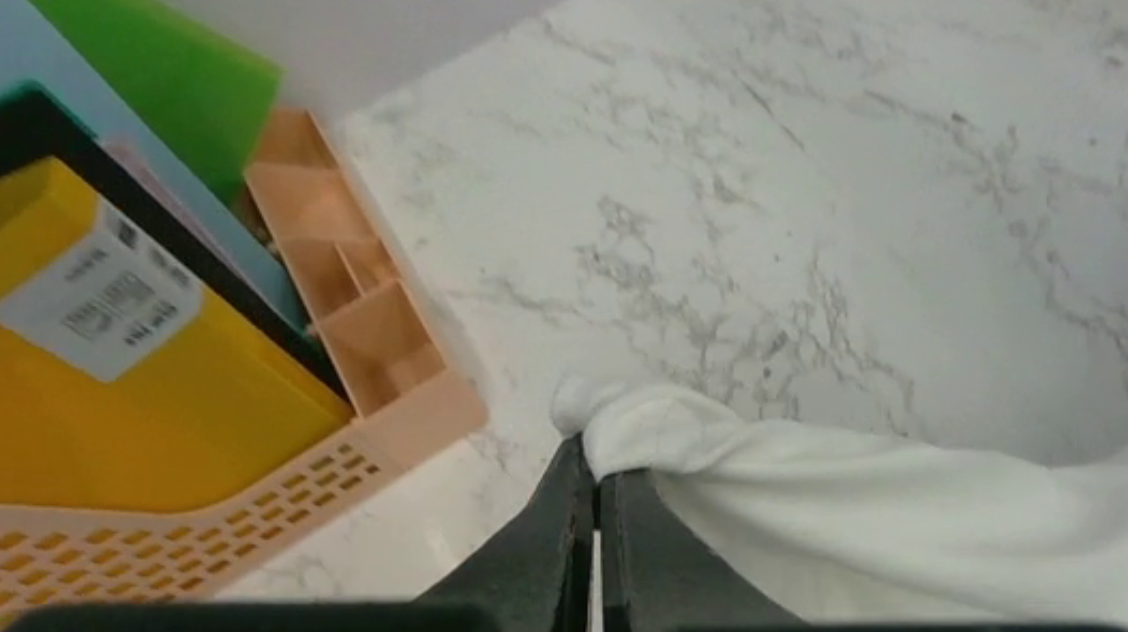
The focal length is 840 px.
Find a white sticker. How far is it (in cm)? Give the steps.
Position in the image: (104, 305)
Opposite edges: (51, 352), (161, 247)
Size in the image = sqrt((161 - 51)^2 + (352 - 247)^2) = 152 px
Real size ≈ 6.3 cm
Distance from the camera = focal length * real size / size in the image = 840 * 6.3 / 152 = 34.8 cm
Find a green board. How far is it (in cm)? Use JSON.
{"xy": [202, 91], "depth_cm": 57.8}
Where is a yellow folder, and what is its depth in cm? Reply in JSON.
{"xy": [84, 378], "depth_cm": 37.6}
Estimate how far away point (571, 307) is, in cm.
62.9
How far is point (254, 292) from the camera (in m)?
0.48
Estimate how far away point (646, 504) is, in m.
0.11
